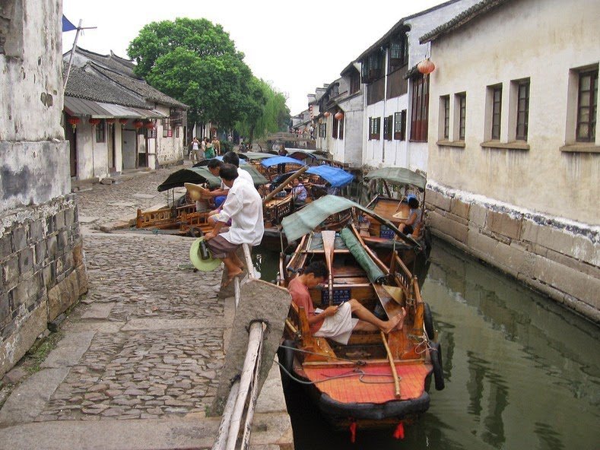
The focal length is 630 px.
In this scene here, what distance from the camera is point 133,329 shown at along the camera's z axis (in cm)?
646

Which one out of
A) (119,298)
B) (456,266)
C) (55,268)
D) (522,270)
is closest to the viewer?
(55,268)

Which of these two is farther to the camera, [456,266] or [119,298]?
[456,266]

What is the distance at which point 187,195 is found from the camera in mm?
14736

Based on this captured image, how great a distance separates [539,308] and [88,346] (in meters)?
7.09

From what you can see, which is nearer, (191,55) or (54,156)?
(54,156)

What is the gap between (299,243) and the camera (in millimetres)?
10023

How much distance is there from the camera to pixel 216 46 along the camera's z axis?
38.5 metres

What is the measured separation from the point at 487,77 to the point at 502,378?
8272 millimetres

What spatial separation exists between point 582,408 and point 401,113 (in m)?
17.0

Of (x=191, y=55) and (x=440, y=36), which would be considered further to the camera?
(x=191, y=55)

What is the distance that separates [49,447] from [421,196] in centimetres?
1515

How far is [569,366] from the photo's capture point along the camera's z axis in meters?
7.87

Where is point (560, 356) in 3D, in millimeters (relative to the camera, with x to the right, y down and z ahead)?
(3407, 1728, 8209)

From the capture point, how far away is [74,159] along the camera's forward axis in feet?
65.1

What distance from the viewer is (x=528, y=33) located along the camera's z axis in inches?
460

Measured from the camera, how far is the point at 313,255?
8.47 m

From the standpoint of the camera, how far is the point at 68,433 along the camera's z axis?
4.24m

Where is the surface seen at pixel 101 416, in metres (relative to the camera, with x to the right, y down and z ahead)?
(-1.44, 1.39, 4.54)

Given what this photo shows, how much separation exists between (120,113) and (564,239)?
15.9m

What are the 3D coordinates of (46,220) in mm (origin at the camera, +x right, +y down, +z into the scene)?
(-2483, -41, 6130)

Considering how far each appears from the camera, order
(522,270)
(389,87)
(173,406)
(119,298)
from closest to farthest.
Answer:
(173,406) → (119,298) → (522,270) → (389,87)

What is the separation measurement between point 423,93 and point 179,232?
10.2 m
